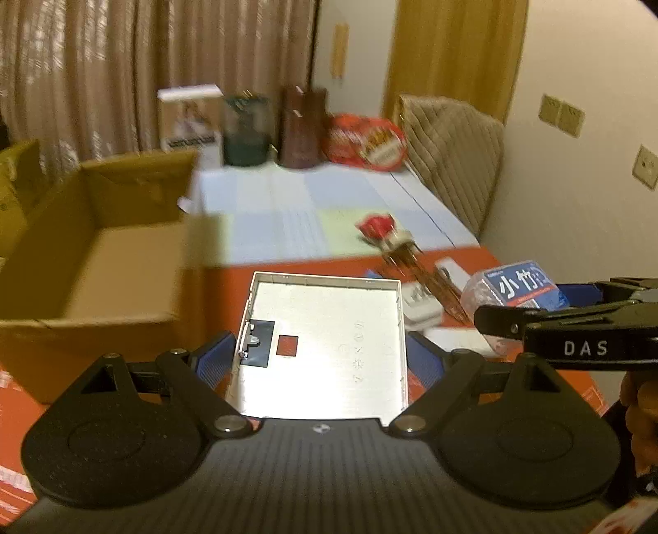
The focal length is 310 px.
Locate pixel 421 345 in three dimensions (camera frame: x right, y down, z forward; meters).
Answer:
(0.043, 0.036, 0.123)

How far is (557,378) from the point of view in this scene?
66 millimetres

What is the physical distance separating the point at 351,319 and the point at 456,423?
0.11 metres

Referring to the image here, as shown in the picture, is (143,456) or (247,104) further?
(247,104)

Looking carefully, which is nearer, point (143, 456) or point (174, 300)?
point (143, 456)

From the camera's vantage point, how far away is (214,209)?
0.53 meters

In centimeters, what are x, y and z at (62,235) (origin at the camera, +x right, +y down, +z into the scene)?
(-35.7, -3.5, 31.0)

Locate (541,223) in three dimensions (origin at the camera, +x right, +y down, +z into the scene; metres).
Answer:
(0.720, -0.123, 0.811)

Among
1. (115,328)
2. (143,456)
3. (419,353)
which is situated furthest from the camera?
(115,328)

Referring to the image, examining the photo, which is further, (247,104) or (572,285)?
(247,104)

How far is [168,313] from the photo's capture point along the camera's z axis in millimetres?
177

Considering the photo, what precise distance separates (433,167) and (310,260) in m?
0.59

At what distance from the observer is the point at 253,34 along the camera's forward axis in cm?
114.4

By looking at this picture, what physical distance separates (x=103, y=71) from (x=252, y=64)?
30.62 inches

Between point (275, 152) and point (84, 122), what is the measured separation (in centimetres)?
131.0

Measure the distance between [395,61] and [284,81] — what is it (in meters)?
0.91

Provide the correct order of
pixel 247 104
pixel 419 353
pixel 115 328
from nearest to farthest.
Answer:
pixel 419 353
pixel 115 328
pixel 247 104

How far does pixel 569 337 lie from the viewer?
0.317 ft

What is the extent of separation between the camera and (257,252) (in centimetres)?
44.4

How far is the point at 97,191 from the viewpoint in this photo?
1.293 feet

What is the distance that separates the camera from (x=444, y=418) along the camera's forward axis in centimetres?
6.1

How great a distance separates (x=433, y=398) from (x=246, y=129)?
2.193 ft

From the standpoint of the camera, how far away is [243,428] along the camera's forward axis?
0.06 meters
